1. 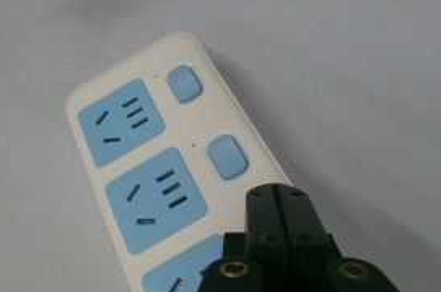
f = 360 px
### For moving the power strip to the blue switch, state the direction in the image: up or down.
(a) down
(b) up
b

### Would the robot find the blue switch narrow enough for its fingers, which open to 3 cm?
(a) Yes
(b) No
a

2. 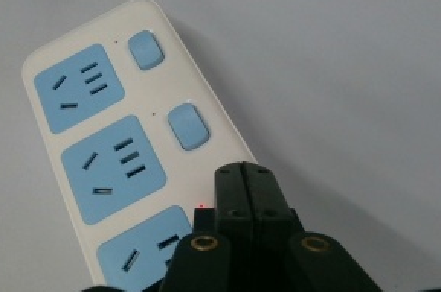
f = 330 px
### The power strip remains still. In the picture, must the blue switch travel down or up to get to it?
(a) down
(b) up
a

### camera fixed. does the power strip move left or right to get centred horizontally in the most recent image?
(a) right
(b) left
a

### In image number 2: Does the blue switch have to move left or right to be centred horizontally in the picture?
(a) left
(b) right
b

